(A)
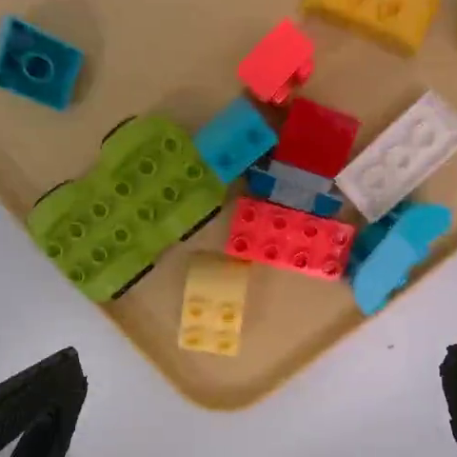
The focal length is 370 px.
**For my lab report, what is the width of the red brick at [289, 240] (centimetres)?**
About 3.2 centimetres

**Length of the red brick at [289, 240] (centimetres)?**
About 6.3 centimetres

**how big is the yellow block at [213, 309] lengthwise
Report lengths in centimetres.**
About 5.3 centimetres

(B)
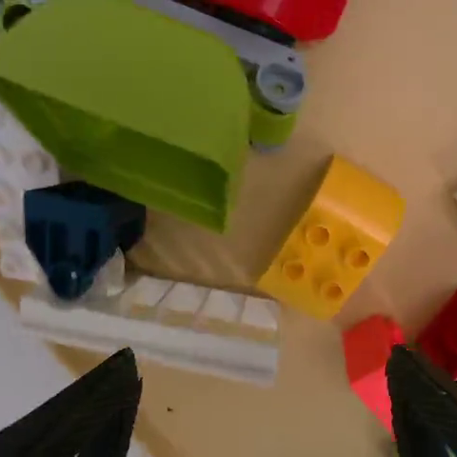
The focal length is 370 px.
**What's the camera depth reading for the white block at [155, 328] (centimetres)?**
About 13.2 centimetres

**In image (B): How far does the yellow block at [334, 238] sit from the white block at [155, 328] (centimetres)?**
About 7.1 centimetres

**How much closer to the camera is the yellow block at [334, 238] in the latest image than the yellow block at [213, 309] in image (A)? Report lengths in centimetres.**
6.4 centimetres

